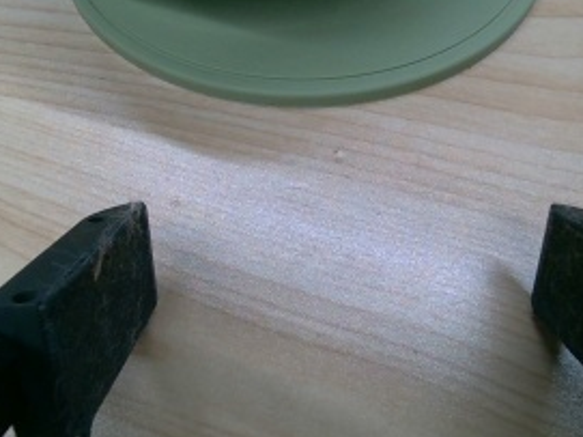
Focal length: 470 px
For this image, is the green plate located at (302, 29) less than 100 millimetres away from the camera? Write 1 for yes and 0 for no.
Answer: 0
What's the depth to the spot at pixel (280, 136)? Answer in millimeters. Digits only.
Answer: 121
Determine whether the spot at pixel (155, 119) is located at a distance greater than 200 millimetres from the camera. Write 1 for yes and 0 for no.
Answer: 0
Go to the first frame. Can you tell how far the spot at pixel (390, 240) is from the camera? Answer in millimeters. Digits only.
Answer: 108
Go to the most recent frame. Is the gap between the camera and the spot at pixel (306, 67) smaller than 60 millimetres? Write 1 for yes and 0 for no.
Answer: 0
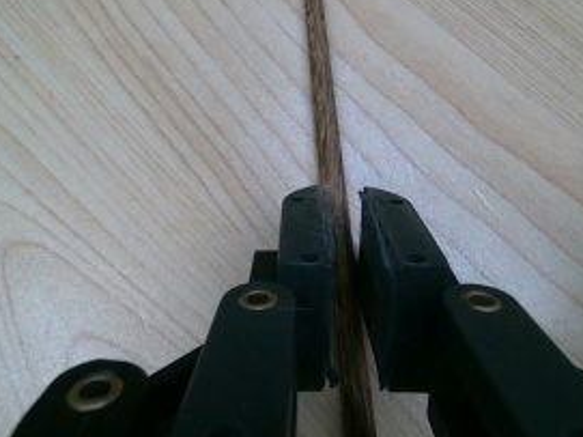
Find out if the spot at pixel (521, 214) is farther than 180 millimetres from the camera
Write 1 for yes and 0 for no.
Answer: 0
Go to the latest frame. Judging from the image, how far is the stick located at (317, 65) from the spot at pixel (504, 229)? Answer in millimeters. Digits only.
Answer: 68
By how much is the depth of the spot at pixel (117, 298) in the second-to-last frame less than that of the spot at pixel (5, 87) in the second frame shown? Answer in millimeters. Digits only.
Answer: 56
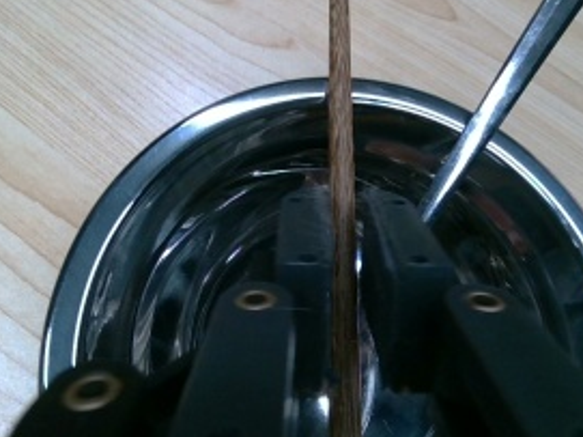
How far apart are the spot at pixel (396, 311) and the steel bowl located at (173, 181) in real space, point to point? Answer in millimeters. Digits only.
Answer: 70
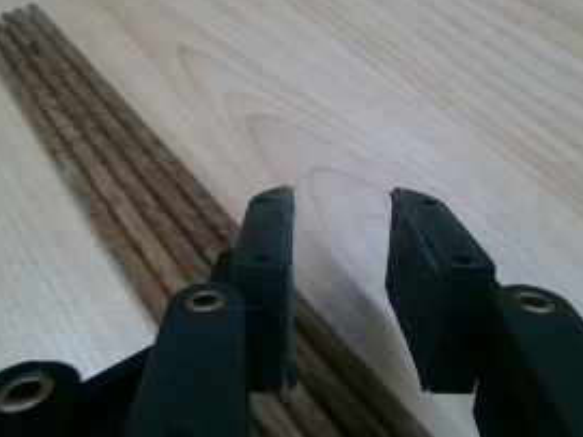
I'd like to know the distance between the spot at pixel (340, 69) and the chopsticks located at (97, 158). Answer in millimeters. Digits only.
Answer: 87
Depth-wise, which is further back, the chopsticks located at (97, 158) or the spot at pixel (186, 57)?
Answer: spot at pixel (186, 57)
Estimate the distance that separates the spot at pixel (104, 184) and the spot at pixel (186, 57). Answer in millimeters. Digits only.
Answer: 61
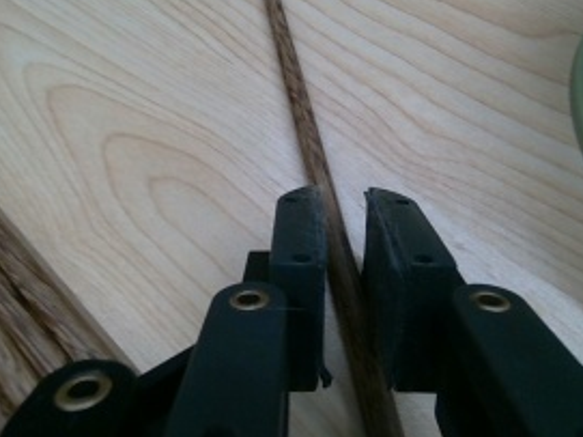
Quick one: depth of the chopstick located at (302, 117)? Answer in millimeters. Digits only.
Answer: 137
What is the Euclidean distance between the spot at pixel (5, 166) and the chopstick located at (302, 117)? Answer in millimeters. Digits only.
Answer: 85
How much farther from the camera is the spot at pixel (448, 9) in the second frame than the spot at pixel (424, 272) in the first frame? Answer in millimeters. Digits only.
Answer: 38
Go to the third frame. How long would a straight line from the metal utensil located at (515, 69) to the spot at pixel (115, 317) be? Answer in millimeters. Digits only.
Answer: 118
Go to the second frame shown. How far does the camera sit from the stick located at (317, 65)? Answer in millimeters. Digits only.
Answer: 134
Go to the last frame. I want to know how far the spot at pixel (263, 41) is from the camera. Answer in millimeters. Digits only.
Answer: 153
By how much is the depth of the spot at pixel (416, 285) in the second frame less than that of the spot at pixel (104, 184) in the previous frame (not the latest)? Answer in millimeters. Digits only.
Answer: 70
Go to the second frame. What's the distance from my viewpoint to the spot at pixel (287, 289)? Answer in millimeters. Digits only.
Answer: 73
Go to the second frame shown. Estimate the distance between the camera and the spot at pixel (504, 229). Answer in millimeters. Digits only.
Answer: 115
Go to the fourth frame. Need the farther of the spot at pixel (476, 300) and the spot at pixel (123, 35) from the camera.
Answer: spot at pixel (123, 35)
